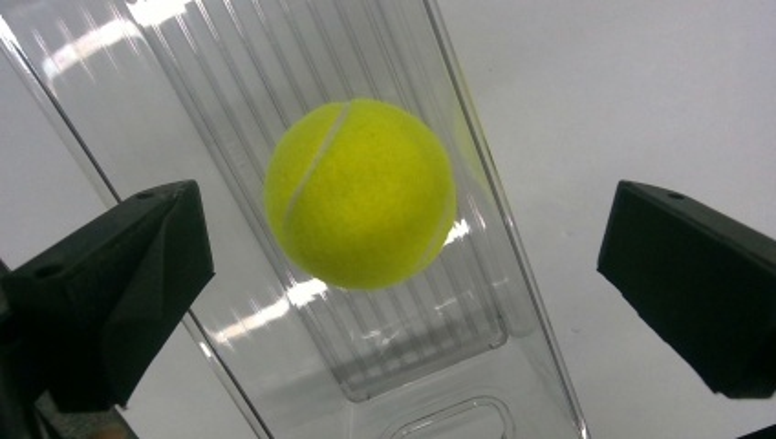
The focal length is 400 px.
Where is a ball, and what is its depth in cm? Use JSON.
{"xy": [359, 194], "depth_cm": 11.4}
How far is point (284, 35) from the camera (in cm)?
16.3
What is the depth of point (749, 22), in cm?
17.3
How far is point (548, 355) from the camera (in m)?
0.214
